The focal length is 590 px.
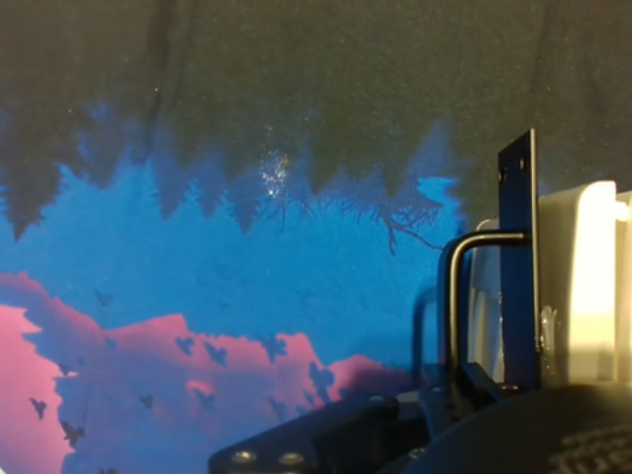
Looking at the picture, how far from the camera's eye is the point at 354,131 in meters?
0.374

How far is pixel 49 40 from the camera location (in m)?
0.376

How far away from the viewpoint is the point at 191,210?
374 mm

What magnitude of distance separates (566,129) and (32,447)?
15.09 inches

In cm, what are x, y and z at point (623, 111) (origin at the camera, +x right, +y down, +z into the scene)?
(19.7, -8.1, 37.2)

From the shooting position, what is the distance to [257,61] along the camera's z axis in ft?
1.229

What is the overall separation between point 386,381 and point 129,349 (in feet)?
0.521

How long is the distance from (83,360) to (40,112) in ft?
0.501

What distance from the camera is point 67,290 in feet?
1.223

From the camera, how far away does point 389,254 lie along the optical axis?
14.64 inches

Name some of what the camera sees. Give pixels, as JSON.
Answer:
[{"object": "handle", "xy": [454, 296]}]

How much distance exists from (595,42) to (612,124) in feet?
0.175

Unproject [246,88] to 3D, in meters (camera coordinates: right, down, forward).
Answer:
(-0.043, -0.092, 0.375)

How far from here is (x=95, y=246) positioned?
1.225 ft

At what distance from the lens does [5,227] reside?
374 mm
